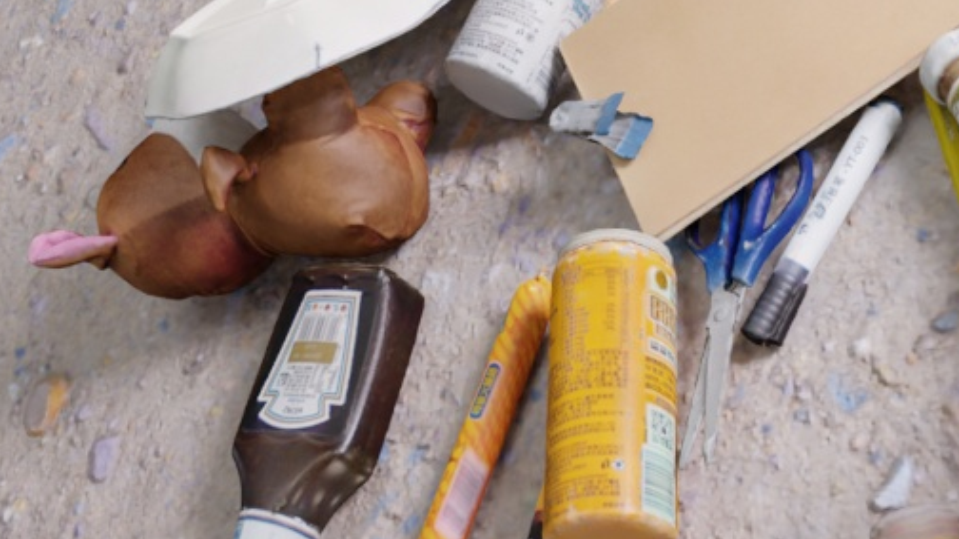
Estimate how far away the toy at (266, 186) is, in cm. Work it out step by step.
Edges: (31, 243), (429, 144)
True size ≈ 21.7 cm
Apparent size = √((429 - 31)² + (243 - 144)²) = 410 px
Focal length ≈ 1750 px
Depth = focal length · true size / apparent size = 1750 · 21.7 / 410 = 92.6 cm
